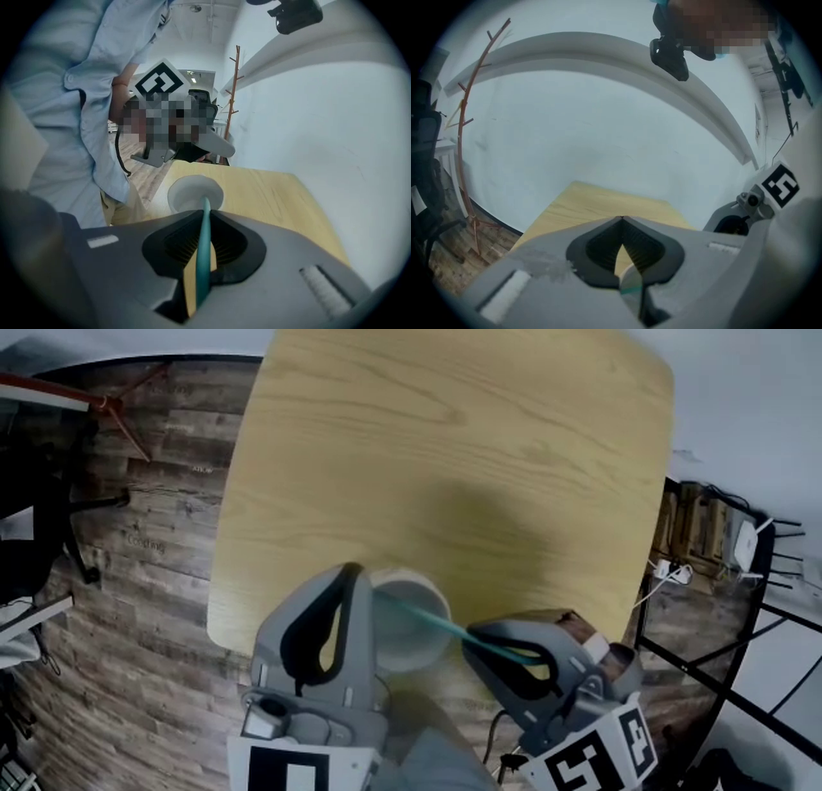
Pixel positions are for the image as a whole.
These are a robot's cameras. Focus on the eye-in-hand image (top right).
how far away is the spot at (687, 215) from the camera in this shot Roughly 27.4 inches.
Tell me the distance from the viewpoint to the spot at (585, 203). 13.6 inches, roughly.
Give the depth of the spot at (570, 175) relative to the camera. 19.5 inches from the camera.
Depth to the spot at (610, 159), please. Maybe 19.9 inches.
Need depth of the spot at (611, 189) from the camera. Roughly 21.2 inches from the viewpoint.
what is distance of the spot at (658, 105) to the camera It's roughly 18.4 inches from the lens.
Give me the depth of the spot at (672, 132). 20.2 inches, roughly.
